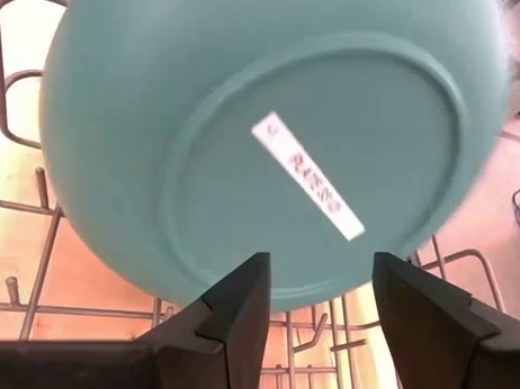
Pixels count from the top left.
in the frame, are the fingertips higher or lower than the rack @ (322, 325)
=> Higher
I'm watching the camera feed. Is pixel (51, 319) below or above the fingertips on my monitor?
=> Below
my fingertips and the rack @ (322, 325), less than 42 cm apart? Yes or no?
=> Yes
